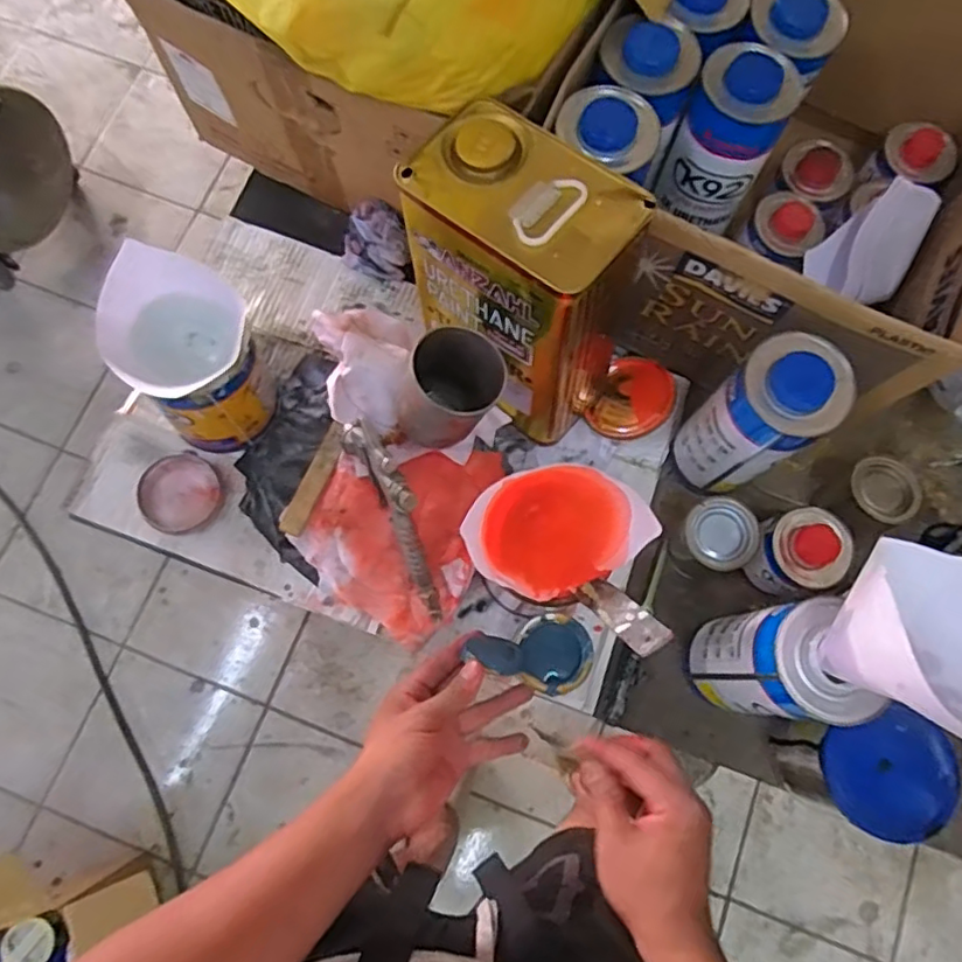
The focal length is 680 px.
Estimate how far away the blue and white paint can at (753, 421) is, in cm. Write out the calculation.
Edges: (676, 468), (844, 356)
Physical span ~ 17.5 cm
Span in pixels = sqrt((844 - 676)**2 + (468 - 356)**2) = 202 px
Depth = focal length * physical span / span in pixels = 680 * 17.5 / 202 = 58.9 cm
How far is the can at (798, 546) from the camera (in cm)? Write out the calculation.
Edges: (743, 567), (851, 566)
Physical span ~ 9.9 cm
Span in pixels = sqrt((851 - 743)**2 + (567 - 566)**2) = 108 px
Depth = focal length * physical span / span in pixels = 680 * 9.9 / 108 = 62.3 cm
